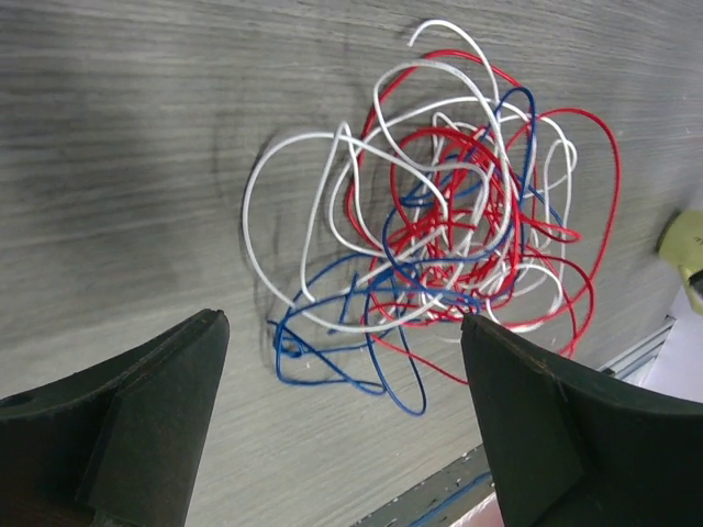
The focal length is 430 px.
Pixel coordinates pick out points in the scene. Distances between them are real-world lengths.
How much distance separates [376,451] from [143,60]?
0.881 ft

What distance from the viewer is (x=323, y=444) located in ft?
0.844

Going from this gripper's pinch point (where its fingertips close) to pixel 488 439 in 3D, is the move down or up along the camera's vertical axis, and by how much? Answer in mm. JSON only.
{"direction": "down", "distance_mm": 30}

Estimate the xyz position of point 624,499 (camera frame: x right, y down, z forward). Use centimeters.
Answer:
(4.1, 3.6, 6.5)

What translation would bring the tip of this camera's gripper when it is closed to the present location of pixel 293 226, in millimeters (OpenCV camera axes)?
(-21, -34, 30)

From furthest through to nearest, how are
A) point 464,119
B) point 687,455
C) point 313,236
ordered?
point 464,119 > point 313,236 > point 687,455

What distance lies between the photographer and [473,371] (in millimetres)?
132

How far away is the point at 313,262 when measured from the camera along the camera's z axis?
0.635 ft

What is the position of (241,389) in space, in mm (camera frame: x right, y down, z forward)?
(-52, 57, 200)

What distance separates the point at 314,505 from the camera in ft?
0.921

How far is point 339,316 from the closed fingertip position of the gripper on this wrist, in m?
0.070

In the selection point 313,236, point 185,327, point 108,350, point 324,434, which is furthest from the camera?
point 324,434

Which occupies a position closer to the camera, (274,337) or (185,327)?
(185,327)

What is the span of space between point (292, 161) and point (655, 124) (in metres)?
0.324

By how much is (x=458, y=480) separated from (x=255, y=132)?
0.389m

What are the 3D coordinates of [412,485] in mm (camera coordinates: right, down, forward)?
(50, 184, 358)

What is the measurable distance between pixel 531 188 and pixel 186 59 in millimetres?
205

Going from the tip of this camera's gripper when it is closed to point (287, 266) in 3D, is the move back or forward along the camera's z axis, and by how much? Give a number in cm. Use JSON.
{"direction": "forward", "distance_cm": 3.6}

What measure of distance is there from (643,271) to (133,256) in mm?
523

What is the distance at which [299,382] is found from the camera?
22.1 centimetres

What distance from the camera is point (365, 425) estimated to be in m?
0.276

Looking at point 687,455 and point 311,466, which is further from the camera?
point 311,466

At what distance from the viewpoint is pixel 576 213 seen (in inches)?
12.75

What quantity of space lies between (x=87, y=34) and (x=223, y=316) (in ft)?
0.292

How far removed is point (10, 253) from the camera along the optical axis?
0.406ft

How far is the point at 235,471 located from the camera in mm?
222

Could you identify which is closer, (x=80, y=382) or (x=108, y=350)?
(x=80, y=382)
